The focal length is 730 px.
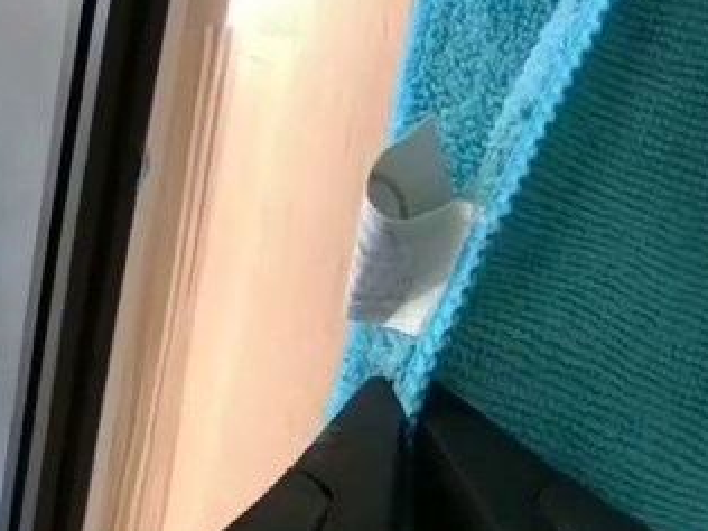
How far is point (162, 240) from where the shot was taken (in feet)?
0.727

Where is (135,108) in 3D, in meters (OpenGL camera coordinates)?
(-0.067, 0.048, -0.225)

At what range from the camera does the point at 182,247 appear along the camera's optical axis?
0.711 ft

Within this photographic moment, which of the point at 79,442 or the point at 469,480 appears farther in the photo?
the point at 79,442

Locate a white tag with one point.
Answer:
[404, 256]

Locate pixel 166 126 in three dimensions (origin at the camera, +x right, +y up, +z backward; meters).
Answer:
(-0.057, 0.042, -0.220)

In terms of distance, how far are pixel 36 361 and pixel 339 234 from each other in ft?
0.371

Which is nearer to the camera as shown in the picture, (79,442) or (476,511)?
(476,511)

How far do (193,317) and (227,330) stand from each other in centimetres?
1.4

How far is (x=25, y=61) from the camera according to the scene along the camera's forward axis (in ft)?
5.638

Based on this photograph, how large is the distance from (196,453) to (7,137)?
1777mm

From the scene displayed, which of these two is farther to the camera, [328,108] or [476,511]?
[328,108]

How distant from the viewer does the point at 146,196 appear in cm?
22.6

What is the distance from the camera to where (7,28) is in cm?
176.2

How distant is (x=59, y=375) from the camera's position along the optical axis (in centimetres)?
22.2

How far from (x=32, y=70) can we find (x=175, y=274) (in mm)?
1709

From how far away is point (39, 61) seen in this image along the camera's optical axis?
5.541ft

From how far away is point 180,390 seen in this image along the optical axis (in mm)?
216
